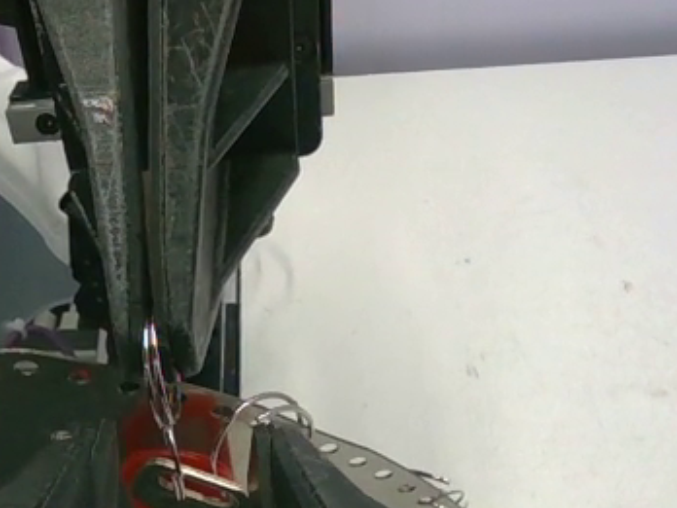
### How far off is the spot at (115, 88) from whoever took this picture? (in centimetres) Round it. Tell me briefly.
Estimated at 14 cm.

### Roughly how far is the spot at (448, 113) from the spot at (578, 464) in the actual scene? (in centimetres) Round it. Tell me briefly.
~30 cm

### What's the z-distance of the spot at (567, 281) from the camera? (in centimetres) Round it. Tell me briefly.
57 cm from the camera.

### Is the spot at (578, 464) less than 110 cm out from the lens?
Yep.

